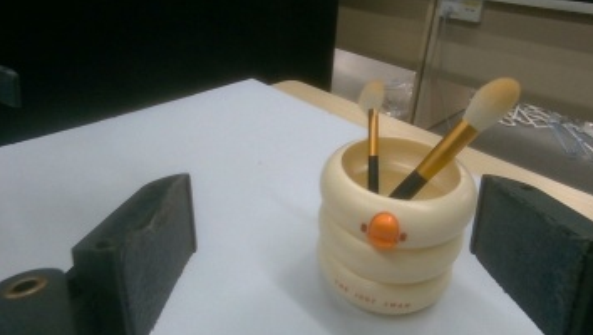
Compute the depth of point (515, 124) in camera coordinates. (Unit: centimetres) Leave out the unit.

215.2

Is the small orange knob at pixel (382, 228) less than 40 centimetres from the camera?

Yes

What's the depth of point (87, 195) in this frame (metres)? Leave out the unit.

0.374

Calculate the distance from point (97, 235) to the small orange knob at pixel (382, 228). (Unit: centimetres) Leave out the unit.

16.5

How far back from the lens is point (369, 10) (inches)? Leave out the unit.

82.4

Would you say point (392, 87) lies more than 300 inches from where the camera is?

No

